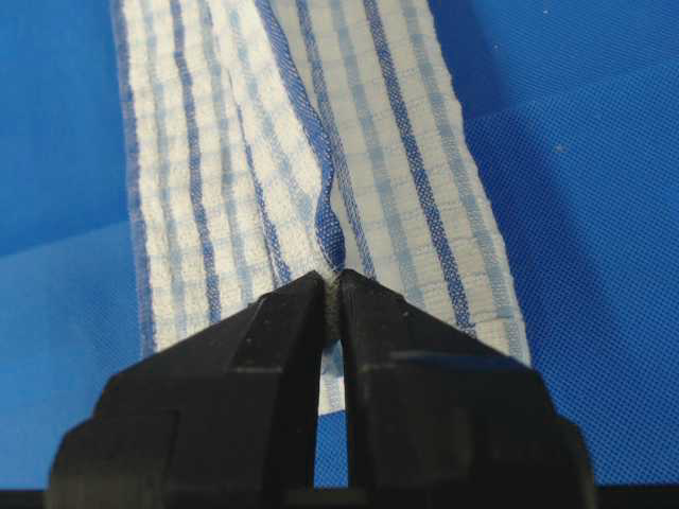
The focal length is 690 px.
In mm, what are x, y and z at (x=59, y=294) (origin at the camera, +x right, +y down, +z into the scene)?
(-105, 11, 264)

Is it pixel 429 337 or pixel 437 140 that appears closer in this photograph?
pixel 429 337

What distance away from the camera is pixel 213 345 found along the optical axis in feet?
0.315

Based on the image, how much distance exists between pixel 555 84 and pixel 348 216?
85 millimetres

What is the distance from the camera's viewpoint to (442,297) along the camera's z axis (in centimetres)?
22.3

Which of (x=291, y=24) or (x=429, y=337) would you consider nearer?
(x=429, y=337)

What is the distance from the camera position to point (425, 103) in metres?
0.243

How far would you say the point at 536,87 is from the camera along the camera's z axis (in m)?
0.240

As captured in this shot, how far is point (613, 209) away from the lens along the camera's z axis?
0.222 metres

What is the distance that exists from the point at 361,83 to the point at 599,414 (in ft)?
0.456

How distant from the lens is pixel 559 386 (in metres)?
0.212

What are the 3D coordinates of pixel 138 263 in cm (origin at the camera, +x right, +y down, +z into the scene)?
(-7.2, 0.0, 25.3)

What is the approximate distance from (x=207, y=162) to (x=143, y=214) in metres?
0.031

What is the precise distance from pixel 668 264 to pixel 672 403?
42 millimetres

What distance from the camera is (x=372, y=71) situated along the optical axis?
0.829 feet

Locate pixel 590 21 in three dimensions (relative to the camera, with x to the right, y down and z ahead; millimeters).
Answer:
(89, -85, 241)

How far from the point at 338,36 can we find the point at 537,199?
3.85 inches

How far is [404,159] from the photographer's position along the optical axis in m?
0.239

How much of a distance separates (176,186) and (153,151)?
0.067 feet

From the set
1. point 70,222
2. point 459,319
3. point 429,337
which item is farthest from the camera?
point 70,222

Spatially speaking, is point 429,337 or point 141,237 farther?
point 141,237

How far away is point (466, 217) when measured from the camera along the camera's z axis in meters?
0.229

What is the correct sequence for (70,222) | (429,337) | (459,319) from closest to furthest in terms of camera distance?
(429,337) → (459,319) → (70,222)
